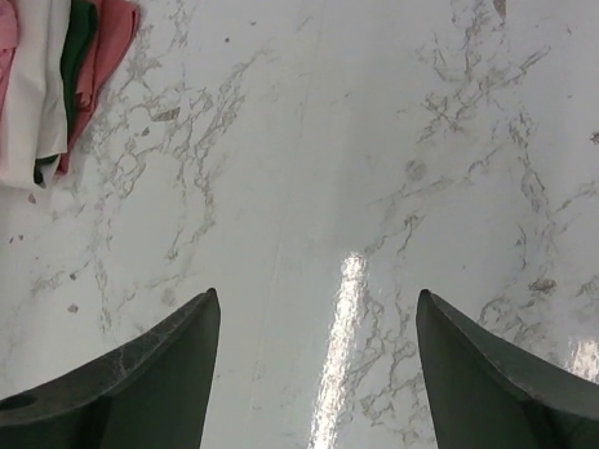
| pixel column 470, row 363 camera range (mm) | 95 |
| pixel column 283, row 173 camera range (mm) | 335 |
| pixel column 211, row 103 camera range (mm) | 366 |
